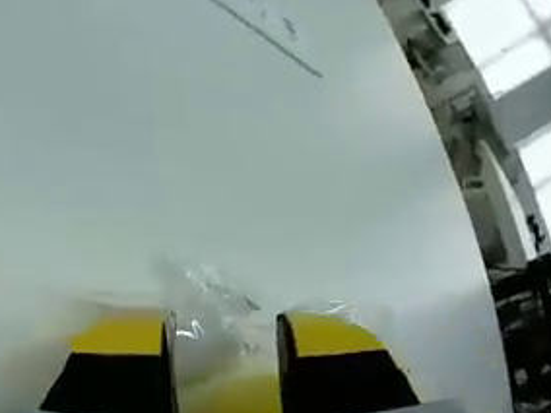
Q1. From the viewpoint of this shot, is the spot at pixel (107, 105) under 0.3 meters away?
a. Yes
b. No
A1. a. Yes

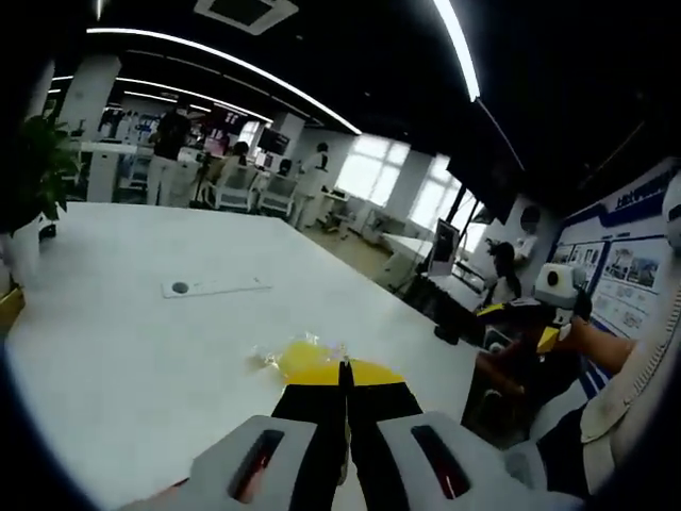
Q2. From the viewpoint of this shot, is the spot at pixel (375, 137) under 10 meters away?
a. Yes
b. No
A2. a. Yes

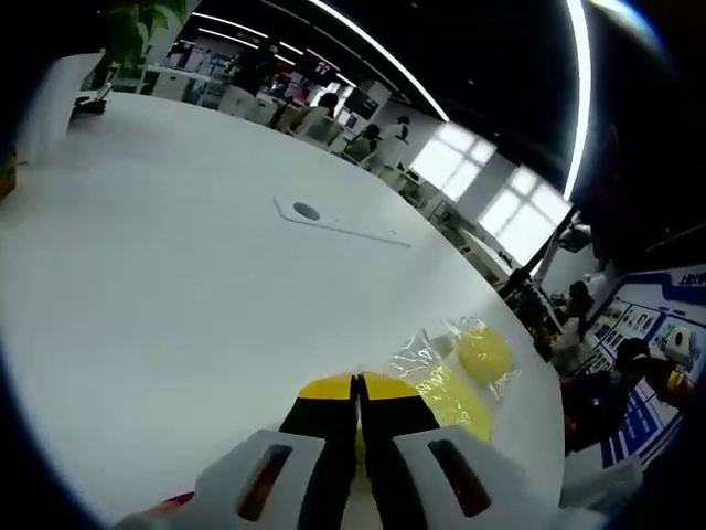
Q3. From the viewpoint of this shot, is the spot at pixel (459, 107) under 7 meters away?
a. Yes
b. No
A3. a. Yes

